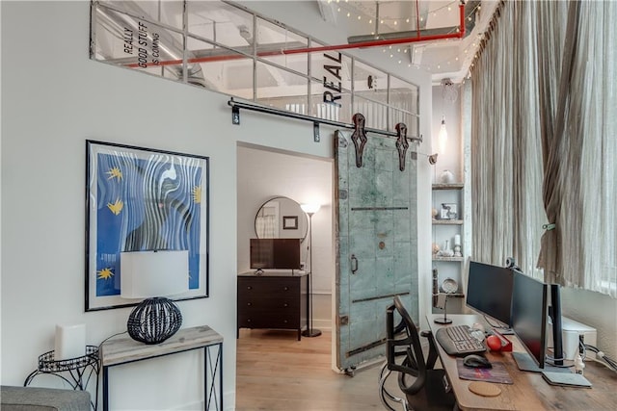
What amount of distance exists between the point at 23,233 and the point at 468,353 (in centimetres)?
277

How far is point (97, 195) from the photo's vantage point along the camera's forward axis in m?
2.64

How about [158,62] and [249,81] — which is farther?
[249,81]

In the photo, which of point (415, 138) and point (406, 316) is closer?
point (406, 316)

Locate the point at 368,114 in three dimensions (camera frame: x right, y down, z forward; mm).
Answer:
(734, -1116, 4621)

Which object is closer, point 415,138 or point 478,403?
point 478,403

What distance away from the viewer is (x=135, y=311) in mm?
2535

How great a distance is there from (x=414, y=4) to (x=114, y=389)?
189 inches

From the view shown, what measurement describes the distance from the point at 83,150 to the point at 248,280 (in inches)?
124

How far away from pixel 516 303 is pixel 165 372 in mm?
2524

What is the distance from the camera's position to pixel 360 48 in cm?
438

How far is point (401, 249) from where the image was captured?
469cm

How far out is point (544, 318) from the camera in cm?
174

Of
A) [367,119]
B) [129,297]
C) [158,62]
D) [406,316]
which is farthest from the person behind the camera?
[367,119]

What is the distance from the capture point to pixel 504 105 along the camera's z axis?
3.71 metres

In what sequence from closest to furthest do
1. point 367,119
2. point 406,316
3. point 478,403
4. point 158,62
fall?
point 478,403, point 406,316, point 158,62, point 367,119

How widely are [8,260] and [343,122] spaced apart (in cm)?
321

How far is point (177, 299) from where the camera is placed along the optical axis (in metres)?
2.98

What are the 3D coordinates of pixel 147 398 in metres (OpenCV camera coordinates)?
(-1.20, 1.44, 2.82)

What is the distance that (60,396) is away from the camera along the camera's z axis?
6.72ft

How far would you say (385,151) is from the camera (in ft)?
15.0

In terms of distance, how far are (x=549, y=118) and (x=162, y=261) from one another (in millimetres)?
2799

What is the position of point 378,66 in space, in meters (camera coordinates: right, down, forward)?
(0.87, -1.72, 4.71)
